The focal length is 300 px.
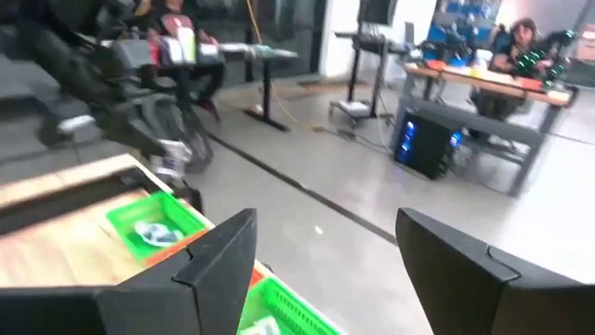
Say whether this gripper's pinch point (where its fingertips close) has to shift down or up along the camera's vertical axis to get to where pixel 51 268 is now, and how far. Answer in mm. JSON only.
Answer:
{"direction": "down", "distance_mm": 142}

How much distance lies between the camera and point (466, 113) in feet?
8.431

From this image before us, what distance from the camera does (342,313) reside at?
140.0 centimetres

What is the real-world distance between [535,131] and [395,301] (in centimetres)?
187.4

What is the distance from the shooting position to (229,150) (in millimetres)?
2764

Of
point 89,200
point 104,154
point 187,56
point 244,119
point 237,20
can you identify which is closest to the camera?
point 89,200

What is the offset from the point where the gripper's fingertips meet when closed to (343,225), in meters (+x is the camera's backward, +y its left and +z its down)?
(-1.858, -0.252, 0.360)

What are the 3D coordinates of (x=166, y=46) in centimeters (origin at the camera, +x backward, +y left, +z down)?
(-202.4, 92.2, -81.3)

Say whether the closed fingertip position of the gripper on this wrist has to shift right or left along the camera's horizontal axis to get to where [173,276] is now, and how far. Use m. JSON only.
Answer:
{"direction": "left", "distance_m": 0.037}

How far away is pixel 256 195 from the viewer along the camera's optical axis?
2.168 metres

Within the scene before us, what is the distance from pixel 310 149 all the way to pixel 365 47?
1.303 meters

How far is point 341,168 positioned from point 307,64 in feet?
10.060

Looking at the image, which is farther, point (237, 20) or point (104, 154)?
point (237, 20)

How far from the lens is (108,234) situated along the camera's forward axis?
0.552 m

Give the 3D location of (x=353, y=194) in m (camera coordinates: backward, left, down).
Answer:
(-2.320, -0.388, 0.203)

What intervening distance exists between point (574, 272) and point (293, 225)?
5.573 ft

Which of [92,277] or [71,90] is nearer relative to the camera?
[71,90]

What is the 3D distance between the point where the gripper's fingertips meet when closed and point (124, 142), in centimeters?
35.7

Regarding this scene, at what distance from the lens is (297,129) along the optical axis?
331.8 cm

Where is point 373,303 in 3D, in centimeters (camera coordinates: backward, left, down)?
(-146.2, -34.1, 66.3)

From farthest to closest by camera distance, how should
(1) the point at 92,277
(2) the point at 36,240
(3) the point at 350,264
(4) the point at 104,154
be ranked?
(4) the point at 104,154 > (3) the point at 350,264 > (2) the point at 36,240 > (1) the point at 92,277

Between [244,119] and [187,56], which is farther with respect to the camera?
[244,119]

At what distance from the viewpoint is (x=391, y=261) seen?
1.727m

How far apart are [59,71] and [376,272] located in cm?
162.2

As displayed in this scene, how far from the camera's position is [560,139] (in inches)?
148.24

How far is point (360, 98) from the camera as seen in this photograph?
13.699 feet

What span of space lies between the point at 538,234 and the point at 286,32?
13.183ft
